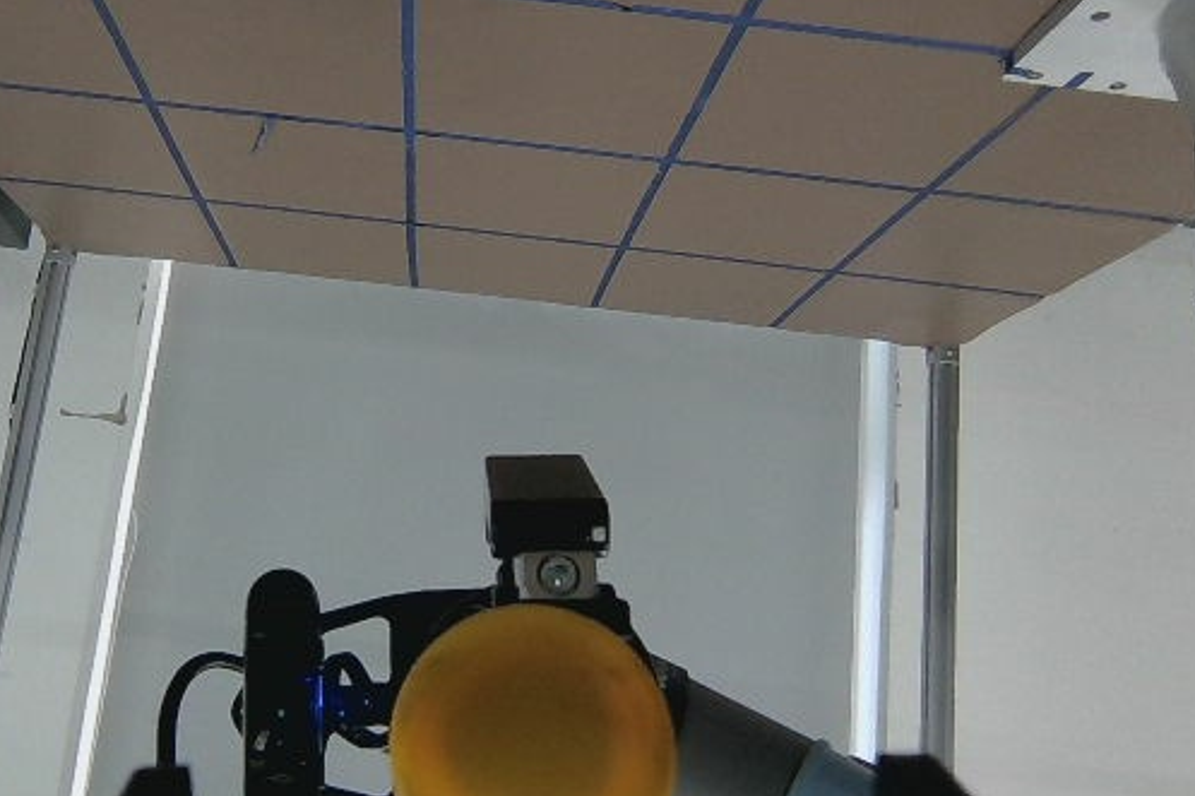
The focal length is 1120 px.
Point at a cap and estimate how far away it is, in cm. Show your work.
Pixel: (532, 737)
Edges: (393, 755), (674, 755)
Span in the image = 674 - 393 = 281 px
True span ≈ 3.9 cm
Distance from the camera = focal length × true span / span in the image = 1120 × 3.9 / 281 = 15.5 cm
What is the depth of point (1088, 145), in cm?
91.3
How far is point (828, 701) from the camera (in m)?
2.339
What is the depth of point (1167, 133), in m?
0.877
